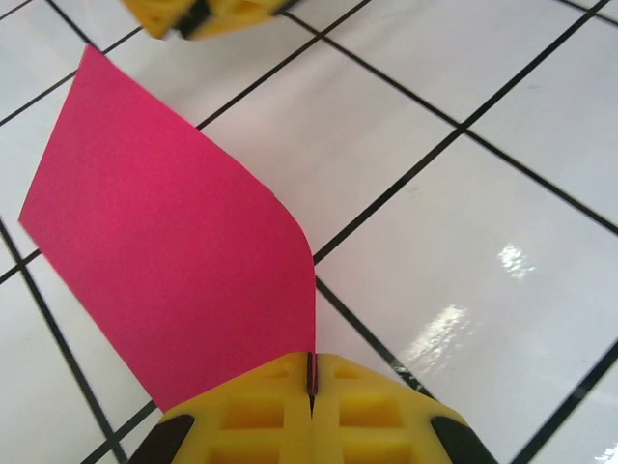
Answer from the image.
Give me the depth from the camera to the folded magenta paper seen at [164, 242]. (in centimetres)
15.5
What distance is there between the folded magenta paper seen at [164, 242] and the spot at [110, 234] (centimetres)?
3.1
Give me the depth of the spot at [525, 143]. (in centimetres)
17.1
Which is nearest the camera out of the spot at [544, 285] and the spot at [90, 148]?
spot at [544, 285]
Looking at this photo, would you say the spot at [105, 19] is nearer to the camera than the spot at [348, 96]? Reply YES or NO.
NO.
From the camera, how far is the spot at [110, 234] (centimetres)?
16.6
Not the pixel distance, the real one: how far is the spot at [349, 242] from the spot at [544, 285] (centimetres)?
7.7
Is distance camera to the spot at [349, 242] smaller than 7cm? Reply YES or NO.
NO.
